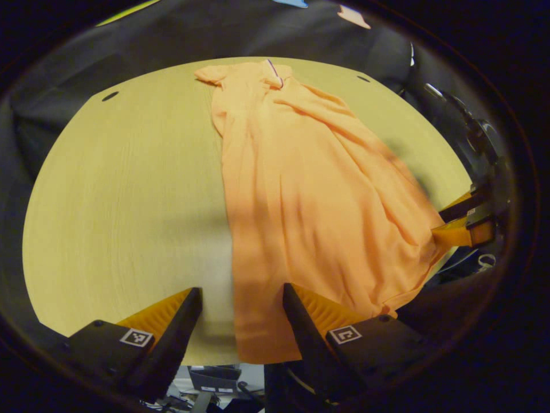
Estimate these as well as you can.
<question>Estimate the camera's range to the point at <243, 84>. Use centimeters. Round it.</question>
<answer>About 25 centimeters</answer>
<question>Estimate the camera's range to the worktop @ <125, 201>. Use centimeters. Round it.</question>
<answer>About 15 centimeters</answer>
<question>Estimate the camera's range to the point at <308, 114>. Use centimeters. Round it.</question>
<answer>About 24 centimeters</answer>
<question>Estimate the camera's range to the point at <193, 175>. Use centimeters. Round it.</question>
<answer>About 17 centimeters</answer>
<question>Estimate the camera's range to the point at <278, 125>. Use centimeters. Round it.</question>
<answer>About 22 centimeters</answer>
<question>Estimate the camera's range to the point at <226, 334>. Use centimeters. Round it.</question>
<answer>About 12 centimeters</answer>
